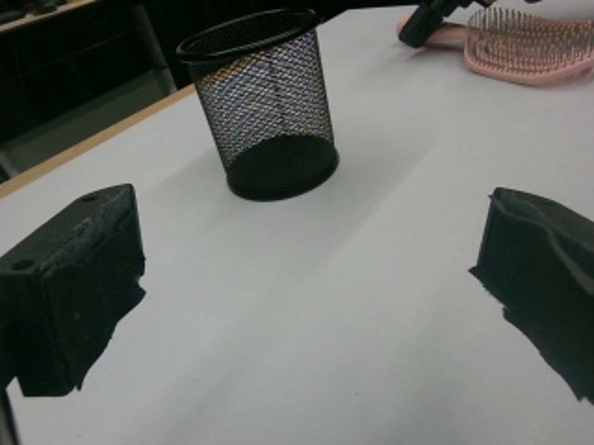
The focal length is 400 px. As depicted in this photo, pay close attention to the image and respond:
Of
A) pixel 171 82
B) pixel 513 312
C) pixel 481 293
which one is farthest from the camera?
pixel 171 82

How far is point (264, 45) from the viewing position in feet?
0.68

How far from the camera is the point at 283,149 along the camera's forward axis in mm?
253

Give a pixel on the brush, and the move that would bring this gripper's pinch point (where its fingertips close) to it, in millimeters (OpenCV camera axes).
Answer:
(537, 43), offset (204, -158, 245)

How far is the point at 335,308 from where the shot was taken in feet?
0.62

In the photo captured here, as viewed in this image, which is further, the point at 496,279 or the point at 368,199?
the point at 368,199

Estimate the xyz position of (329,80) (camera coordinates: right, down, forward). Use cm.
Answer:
(3.4, -15.2, 43.2)

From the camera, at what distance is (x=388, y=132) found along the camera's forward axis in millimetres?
316

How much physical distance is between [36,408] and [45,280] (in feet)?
0.49

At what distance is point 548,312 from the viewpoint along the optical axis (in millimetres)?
78

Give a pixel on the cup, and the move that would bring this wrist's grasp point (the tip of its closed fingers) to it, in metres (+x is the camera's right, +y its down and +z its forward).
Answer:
[264,102], offset (-0.025, -0.072, 0.122)

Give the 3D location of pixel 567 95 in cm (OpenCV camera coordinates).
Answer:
(20.2, -9.5, 30.7)

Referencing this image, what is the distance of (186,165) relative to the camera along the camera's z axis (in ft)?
1.12

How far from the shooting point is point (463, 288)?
0.18m

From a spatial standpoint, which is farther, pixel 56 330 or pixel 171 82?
pixel 171 82

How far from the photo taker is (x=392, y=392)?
0.15m

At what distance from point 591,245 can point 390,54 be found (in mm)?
436

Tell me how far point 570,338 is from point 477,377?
87 millimetres

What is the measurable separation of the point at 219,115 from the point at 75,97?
1.68 metres
